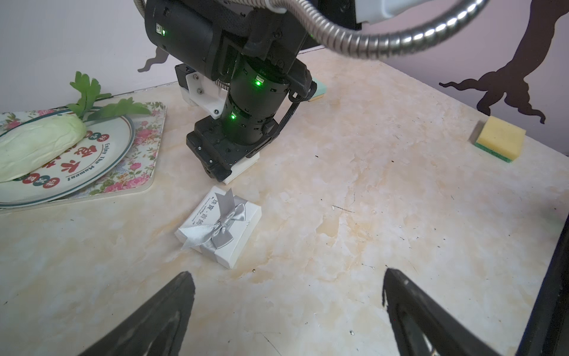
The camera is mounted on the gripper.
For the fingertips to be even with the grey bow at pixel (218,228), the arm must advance 12 cm.
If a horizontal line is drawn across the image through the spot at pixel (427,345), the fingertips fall above it.
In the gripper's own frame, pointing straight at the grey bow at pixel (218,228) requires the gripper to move down.
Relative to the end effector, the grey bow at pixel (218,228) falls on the left.
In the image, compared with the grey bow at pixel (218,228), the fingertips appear lower.
